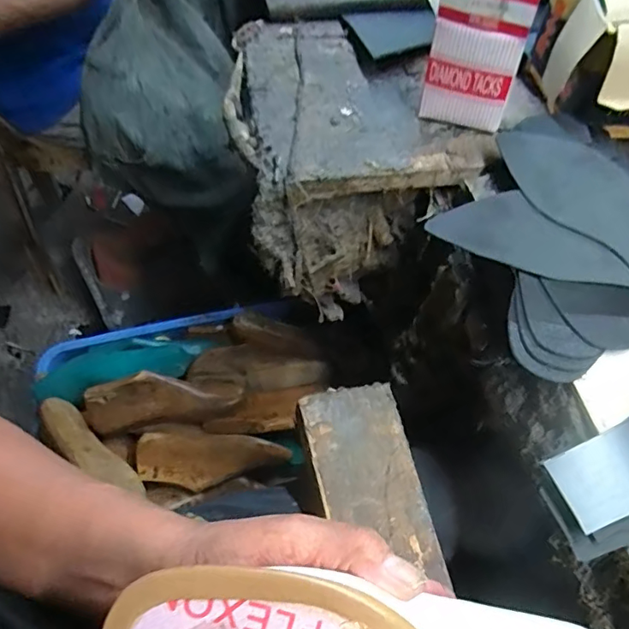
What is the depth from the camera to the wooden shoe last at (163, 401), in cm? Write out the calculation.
Edges: (83, 412), (242, 388)
Physical size across the view ≈ 23.4 cm
Size in the image = √((242 − 83)² + (412 − 388)²) = 161 px
Focal length ≈ 520 px
Distance = focal length × physical size ÷ size in the image = 520 × 23.4 ÷ 161 = 75.6 cm
